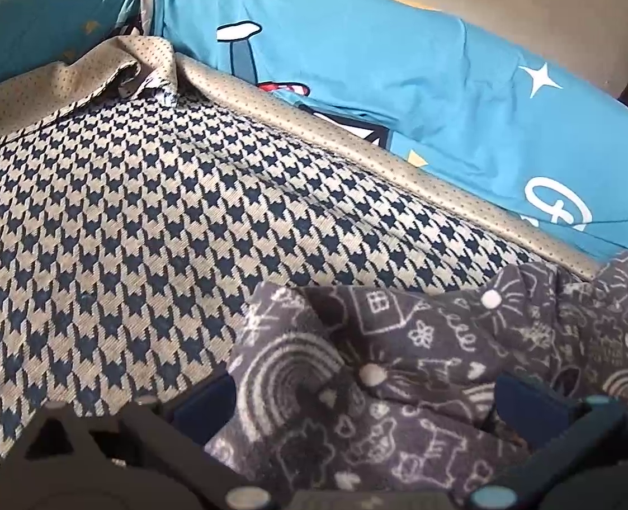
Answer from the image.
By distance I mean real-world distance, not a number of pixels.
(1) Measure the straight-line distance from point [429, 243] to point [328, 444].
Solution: Just about 20.9 centimetres.
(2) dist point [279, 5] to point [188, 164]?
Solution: Best guess: 22.9 centimetres.
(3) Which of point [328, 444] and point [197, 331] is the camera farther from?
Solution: Point [197, 331], it's more distant.
